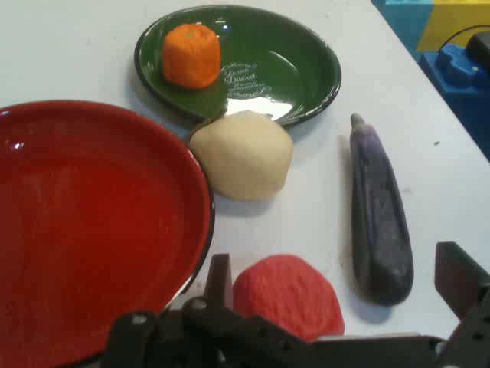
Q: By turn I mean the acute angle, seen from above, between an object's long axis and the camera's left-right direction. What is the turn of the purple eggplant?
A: 84°
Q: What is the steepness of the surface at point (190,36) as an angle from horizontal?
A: 2°
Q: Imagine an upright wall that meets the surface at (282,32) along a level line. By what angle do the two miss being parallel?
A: 44°
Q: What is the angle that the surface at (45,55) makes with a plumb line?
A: 90°
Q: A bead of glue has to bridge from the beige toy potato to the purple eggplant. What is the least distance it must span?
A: 2 inches
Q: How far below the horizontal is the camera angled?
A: 48°
